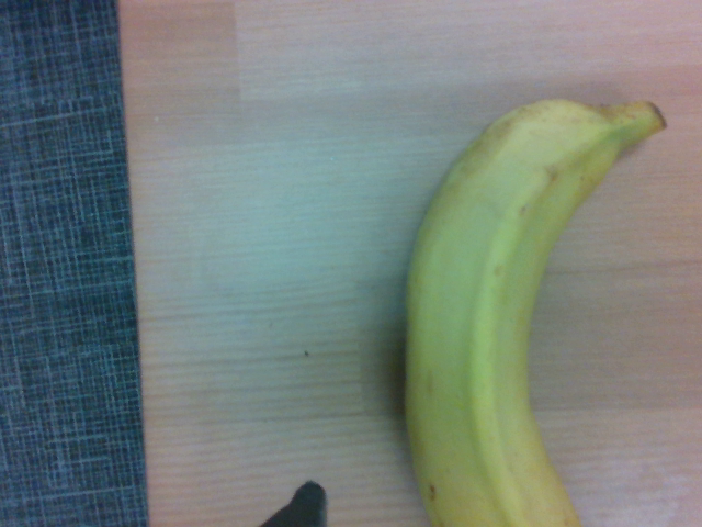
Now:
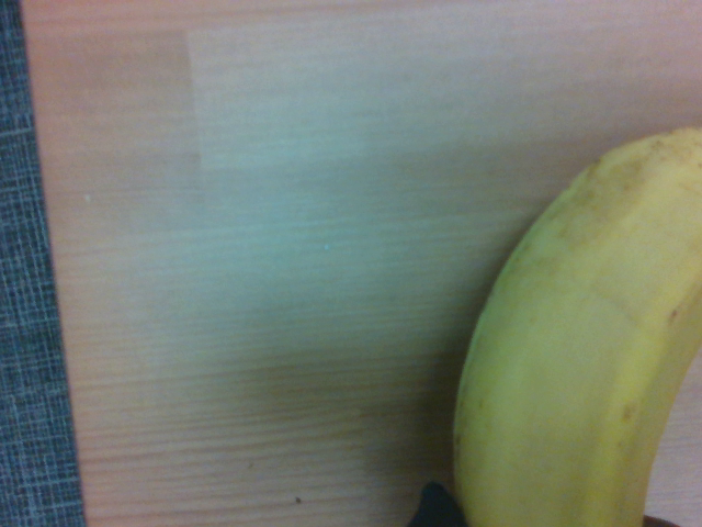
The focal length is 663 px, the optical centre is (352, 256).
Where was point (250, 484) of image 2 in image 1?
[269, 340]
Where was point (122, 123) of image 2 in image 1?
[185, 65]
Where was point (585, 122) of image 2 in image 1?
[521, 69]
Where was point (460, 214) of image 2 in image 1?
[430, 135]
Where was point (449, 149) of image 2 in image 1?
[423, 88]
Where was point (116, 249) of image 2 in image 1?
[176, 158]
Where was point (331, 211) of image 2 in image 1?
[336, 132]
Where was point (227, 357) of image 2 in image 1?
[255, 241]
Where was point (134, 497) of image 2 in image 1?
[180, 349]
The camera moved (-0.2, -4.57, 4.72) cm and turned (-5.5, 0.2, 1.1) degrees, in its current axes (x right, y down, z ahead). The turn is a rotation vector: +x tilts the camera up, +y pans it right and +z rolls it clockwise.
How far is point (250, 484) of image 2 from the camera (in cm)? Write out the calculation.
In image 1: (269, 340)
Lens distortion: small
Without the rotation = (269, 340) rotated by (5.5, -0.2, -1.1) degrees = (268, 278)
Shift in y = 278 - 484 = -206 px
Pixels from centre = 278 - 256 = 22 px
Depth = (focal length * move down - pixels from centre * move ahead) / shift = (663 * (-4.57) - 22 * 4.72) / (-206) = (-3029.91 - 103.84) / (-206) = -3133.75 / (-206) = 15.2 cm
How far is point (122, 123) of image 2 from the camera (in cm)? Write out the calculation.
In image 1: (185, 65)
Lens distortion: small
Without the rotation = (185, 65) rotated by (5.5, -0.2, -1.1) degrees = (173, -3)
Shift in y = -3 - 123 = -126 px
Pixels from centre = -3 - 256 = -259 px
Depth = (focal length * move down - pixels from centre * move ahead) / shift = (663 * (-4.57) - (-259) * 4.72) / (-126) = (-3029.91 - (-1222.48)) / (-126) = -1807.43 / (-126) = 14.3 cm
